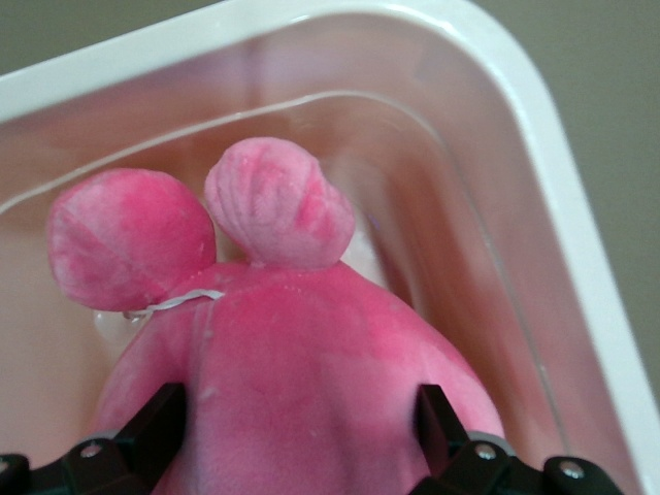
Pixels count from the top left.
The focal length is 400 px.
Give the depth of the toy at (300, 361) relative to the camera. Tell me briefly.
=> Around 0.146 metres.
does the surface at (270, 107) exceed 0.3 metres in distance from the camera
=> no
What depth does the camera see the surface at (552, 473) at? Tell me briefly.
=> Maybe 0.095 metres.
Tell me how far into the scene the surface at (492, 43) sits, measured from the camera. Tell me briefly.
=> Its depth is about 0.131 metres.
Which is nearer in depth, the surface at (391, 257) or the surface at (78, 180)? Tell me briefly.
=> Pretty sure it's the surface at (78, 180).
